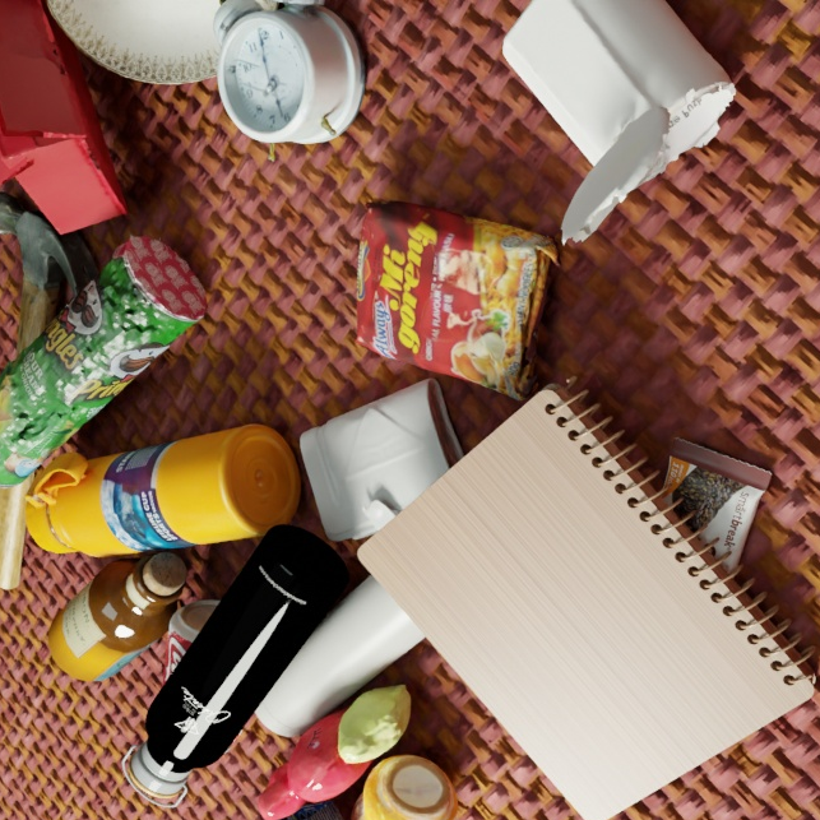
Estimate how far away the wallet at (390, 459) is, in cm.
74.6
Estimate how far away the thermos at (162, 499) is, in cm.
84.8
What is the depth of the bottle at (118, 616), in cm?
88.2
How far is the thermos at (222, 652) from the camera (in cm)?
78.2
